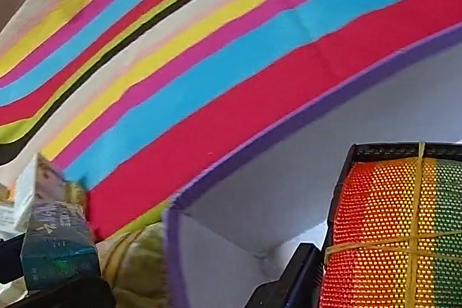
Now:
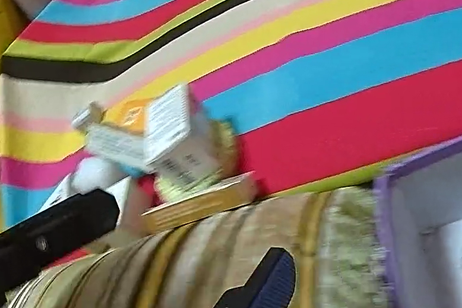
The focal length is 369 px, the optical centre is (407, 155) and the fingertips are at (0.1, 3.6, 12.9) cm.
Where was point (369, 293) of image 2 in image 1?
out of view
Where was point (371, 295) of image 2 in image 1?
out of view
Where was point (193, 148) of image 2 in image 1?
[44, 210]
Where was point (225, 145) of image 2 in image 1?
[74, 203]
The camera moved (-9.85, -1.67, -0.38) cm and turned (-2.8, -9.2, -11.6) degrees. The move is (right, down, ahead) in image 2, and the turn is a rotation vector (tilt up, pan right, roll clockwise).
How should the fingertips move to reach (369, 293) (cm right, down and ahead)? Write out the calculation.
In image 1: out of view, so can't triangulate
Depth by eye: about 16.8 cm
Right of the camera: about -1.8 cm
Down from the camera: about 6.7 cm
Offset = (right, down, depth) - fingertips = (-1.8, 6.7, 16.8) - (0.1, 3.6, 12.9) = (-1.9, 3.1, 3.9) cm
Between the fingers? no
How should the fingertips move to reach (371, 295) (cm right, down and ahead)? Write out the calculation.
In image 1: out of view, so can't triangulate
Depth by eye: about 16.7 cm
Right of the camera: about -1.7 cm
Down from the camera: about 6.8 cm
Offset = (right, down, depth) - fingertips = (-1.7, 6.8, 16.7) - (0.1, 3.6, 12.9) = (-1.8, 3.2, 3.8) cm
Between the fingers? no
